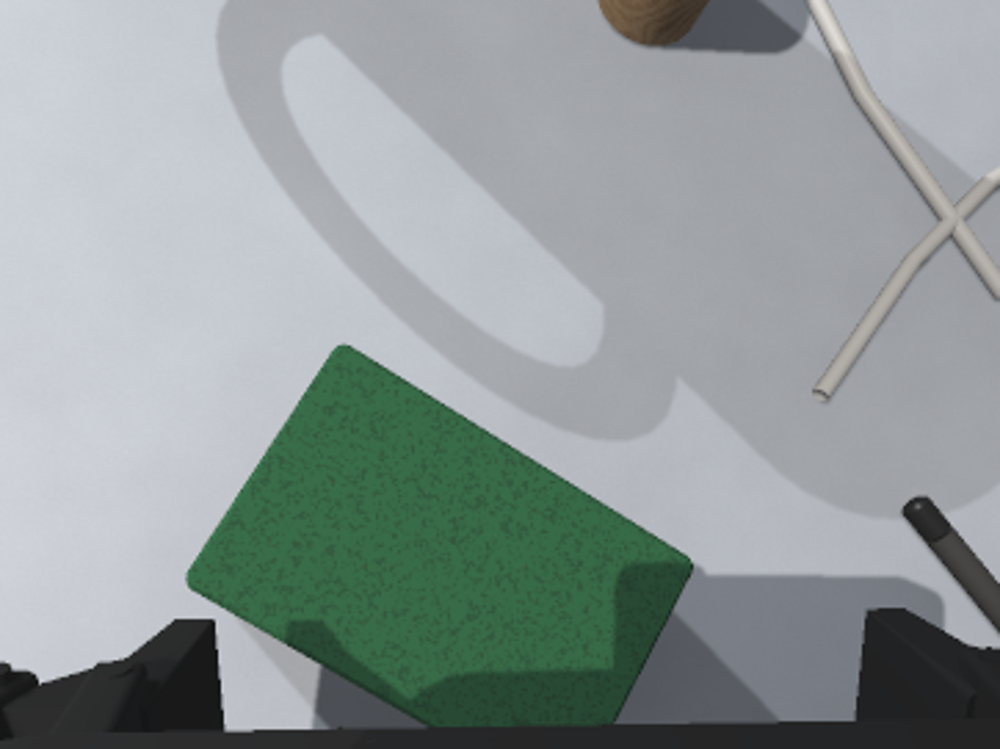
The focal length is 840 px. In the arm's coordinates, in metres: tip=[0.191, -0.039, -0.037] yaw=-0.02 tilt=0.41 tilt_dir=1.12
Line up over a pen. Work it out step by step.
Pen: pixel (979, 581)
Spot straight below the gripper: (493, 662)
Offset right in the picture: about 0.138 m
Offset up in the picture: about 0.017 m
Picture right, in the arm's axes = (cos(yaw), sin(yaw)) = (cos(-0.02), sin(-0.02)) = (1.000, -0.020)
Picture up, in the arm's axes = (-sin(yaw), cos(yaw)) = (0.020, 1.000)
Move = offset right * picture right + offset up * picture up = 0.138 * (1.000, -0.020) + 0.017 * (0.020, 1.000) = (0.138, 0.014) m
Target = tip + move = (0.191, -0.039) + (0.138, 0.014) = (0.329, -0.025) m
Length of the move = sqrt(0.138^2 + 0.014^2) = 0.139 m
Lined up before moving (within 0.02 m)? 0.139 >= 0.02, so no
